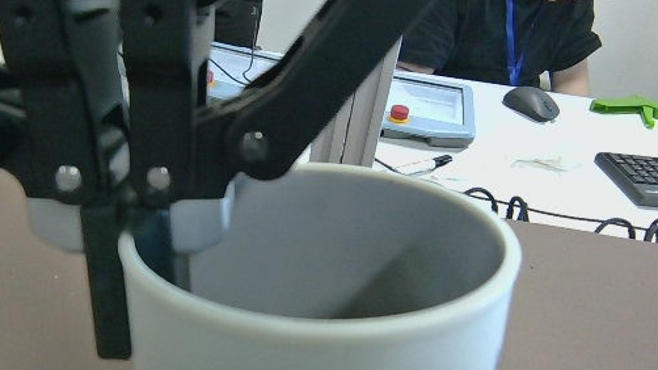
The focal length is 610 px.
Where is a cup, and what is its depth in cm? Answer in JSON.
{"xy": [324, 364], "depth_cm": 10.6}
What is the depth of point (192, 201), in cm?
13.0
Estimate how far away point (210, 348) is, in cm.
11.1
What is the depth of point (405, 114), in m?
0.964
